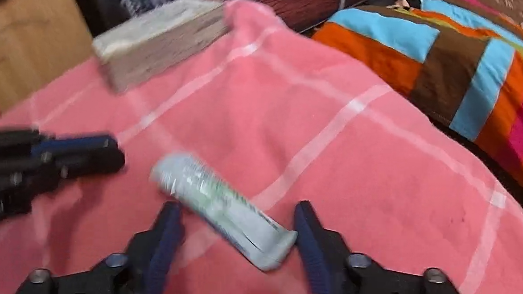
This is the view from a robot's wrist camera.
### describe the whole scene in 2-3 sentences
A pink cloth with white lines covers the surface, with a pale tube-like object lying on it near the black gripper fingers. A greyish block-shaped object sits toward the upper left, by a wooden surface. Fabric with orange, brown and light blue stripes is at the upper right.

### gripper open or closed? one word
Open

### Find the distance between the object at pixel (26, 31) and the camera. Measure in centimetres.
about 57.9 cm

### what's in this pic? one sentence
A pale, flattened tube-like object lies on a pink cloth with white lines, near dark gripper fingers.

